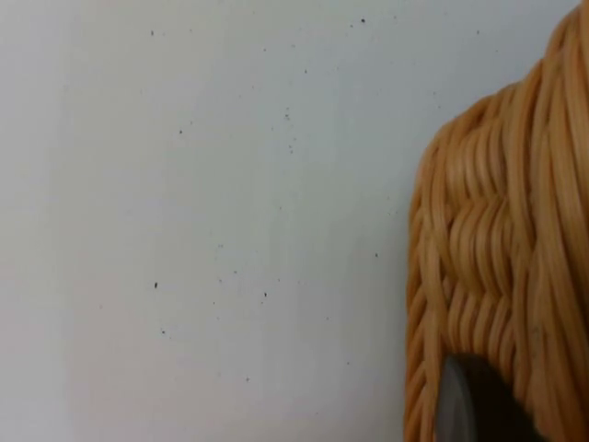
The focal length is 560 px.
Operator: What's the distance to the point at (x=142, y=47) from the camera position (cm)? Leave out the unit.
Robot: 16.1
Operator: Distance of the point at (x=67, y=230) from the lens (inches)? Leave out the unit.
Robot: 6.1
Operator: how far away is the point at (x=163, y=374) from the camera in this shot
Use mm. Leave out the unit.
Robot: 171
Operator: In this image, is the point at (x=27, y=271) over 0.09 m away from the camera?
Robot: Yes.
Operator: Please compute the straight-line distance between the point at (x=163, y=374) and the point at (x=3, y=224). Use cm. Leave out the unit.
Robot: 6.2
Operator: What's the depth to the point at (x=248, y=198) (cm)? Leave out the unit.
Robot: 17.8
